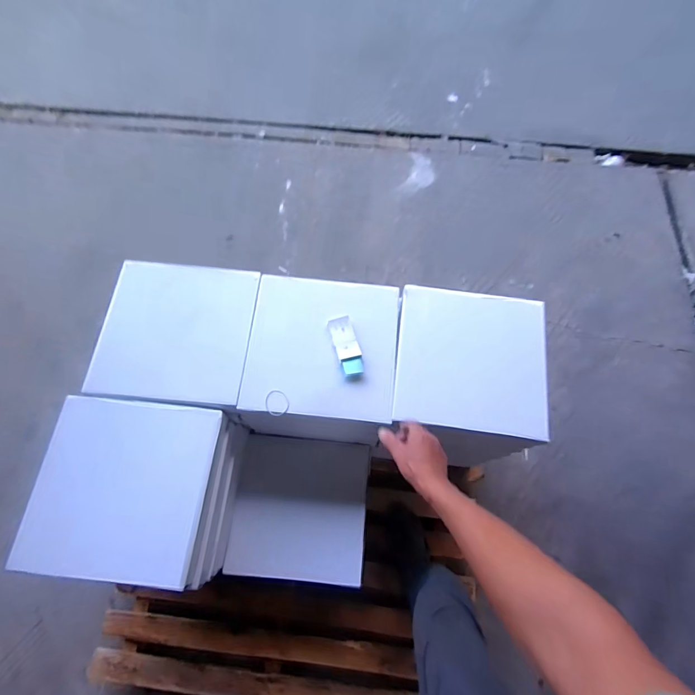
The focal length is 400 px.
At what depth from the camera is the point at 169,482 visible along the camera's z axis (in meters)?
0.778

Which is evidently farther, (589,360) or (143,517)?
(589,360)

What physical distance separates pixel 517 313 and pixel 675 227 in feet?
5.048

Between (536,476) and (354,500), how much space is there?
0.728 metres

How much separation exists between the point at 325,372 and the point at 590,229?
1586 millimetres

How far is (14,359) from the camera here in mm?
1515

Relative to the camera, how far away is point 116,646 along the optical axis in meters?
1.099

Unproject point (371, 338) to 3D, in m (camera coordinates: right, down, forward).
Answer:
(0.054, -0.020, 0.882)

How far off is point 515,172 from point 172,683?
2.300m

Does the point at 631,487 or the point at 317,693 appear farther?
the point at 631,487

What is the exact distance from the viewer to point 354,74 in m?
2.192

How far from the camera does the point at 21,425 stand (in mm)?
1436

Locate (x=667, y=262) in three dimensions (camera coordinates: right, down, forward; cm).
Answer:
(138.8, -36.7, 173.6)

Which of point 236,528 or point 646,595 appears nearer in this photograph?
point 236,528

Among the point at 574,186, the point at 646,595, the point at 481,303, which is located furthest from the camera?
the point at 574,186

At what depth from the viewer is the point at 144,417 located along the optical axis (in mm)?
812

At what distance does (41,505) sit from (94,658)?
645 mm

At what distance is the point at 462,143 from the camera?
6.269 ft

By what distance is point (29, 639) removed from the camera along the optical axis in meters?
1.193

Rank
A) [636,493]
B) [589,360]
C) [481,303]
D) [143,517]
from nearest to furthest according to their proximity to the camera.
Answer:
[143,517]
[481,303]
[636,493]
[589,360]

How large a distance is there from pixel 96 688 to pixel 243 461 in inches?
31.39

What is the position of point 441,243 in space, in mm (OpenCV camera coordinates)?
(388, -433, 1661)

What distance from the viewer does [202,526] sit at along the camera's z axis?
77.3 cm
